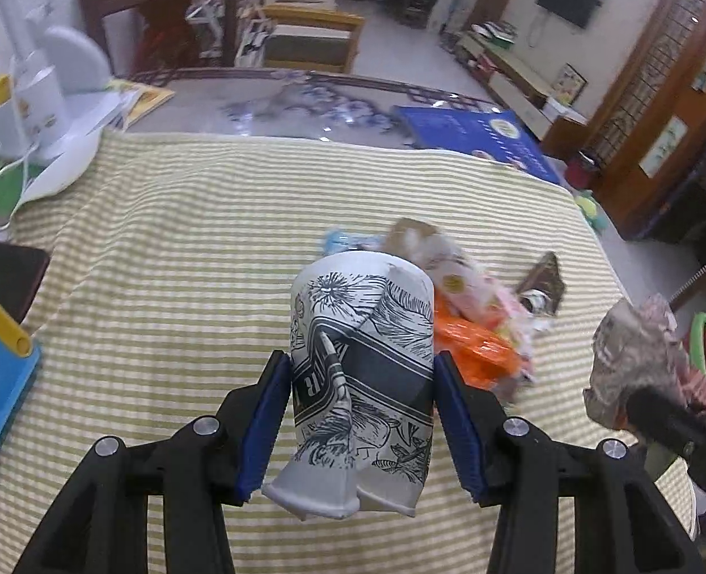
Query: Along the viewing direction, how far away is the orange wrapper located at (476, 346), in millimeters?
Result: 211 mm
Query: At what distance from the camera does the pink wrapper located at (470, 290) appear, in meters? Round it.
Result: 0.22 m
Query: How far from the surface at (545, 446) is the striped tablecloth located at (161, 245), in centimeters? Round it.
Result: 31 cm
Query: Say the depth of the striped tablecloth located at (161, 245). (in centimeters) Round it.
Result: 27 cm
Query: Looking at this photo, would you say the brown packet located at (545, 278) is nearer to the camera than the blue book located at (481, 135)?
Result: yes
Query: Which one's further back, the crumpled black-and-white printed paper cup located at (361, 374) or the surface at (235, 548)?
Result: the surface at (235, 548)
